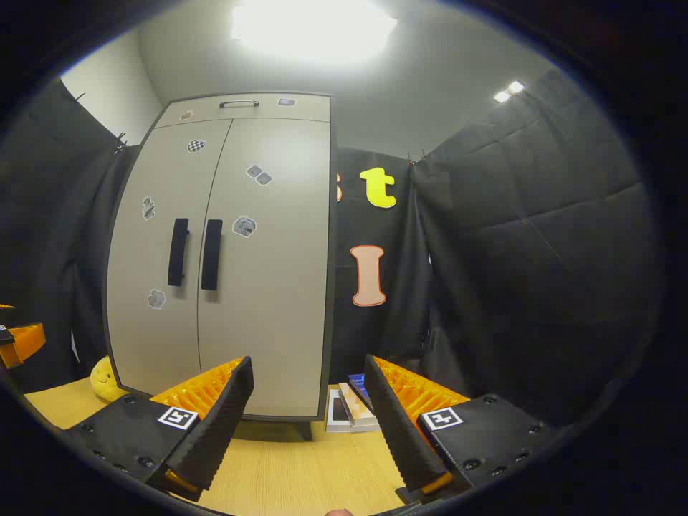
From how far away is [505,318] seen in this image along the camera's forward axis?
63.7cm

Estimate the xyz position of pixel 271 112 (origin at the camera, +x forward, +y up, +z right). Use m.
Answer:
(0.459, 0.426, -0.169)

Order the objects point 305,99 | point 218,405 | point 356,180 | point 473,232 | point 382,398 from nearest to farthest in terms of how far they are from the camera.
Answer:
point 218,405, point 382,398, point 305,99, point 473,232, point 356,180

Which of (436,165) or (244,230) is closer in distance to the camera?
(244,230)

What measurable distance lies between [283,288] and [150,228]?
32.6 centimetres

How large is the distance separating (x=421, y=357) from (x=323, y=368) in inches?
30.32

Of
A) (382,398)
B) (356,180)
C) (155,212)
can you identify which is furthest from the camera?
(356,180)

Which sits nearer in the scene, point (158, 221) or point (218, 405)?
point (218, 405)

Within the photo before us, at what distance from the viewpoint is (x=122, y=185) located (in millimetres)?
336

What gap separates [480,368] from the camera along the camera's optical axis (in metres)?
0.679

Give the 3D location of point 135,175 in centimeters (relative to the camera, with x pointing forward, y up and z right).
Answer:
(35.0, 23.7, -49.0)

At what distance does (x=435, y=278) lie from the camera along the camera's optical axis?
97.5 cm

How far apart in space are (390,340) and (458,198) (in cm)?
77.6

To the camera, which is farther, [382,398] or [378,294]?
[378,294]

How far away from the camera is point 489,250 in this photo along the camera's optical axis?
71.7 centimetres

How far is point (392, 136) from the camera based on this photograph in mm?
1166

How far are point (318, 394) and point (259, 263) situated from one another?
32.4cm

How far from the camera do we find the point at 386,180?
1.116 metres

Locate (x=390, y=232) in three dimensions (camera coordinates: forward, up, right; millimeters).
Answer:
(1083, 137, 223)

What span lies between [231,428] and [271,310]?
1.077 ft

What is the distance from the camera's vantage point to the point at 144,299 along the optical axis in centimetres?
33.3

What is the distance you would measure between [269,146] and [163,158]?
27.1 centimetres

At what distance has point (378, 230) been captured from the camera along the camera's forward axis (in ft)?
3.517
